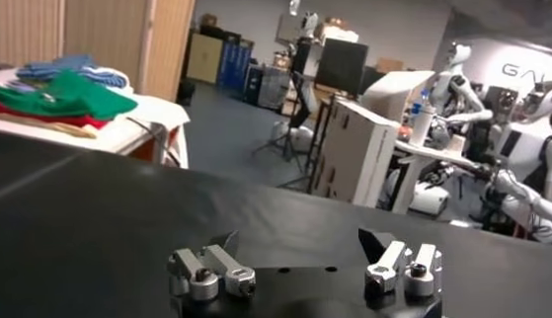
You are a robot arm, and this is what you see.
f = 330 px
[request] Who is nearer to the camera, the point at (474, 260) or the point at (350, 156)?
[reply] Of the point at (474, 260) and the point at (350, 156), the lower depth value goes to the point at (474, 260).
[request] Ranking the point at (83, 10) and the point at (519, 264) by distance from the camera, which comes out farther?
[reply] From the camera's viewpoint, the farther of the point at (83, 10) and the point at (519, 264) is the point at (83, 10).
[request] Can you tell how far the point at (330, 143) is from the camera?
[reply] The range from the camera to the point at (330, 143) is 1.89 meters.
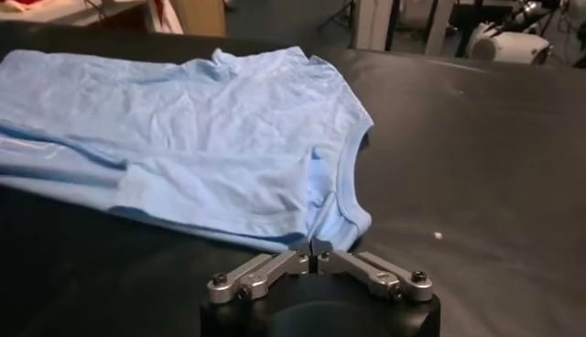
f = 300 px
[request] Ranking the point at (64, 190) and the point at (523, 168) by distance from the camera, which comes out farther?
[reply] From the camera's viewpoint, the farther of the point at (64, 190) and the point at (523, 168) is the point at (523, 168).
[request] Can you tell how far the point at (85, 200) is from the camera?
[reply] The range from the camera to the point at (85, 200) is 0.26 meters.
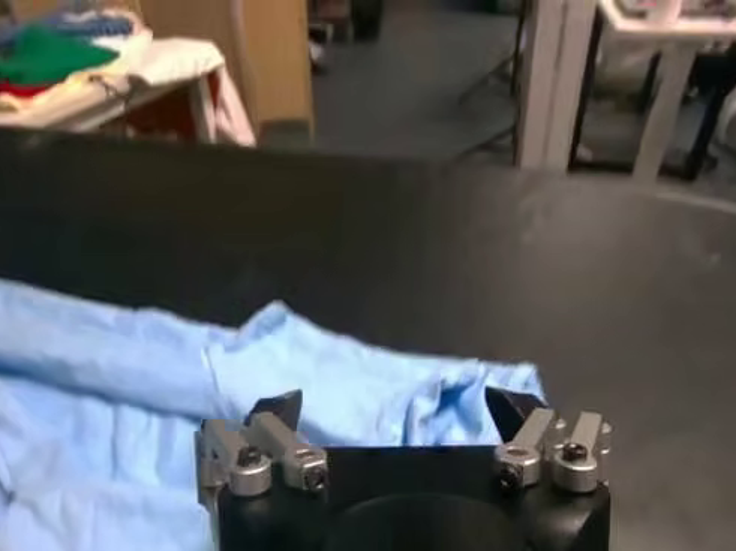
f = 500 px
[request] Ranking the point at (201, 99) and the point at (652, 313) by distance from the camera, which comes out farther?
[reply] From the camera's viewpoint, the farther of the point at (201, 99) and the point at (652, 313) is the point at (201, 99).
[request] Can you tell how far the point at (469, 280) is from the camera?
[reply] The range from the camera to the point at (469, 280) is 0.40 meters.
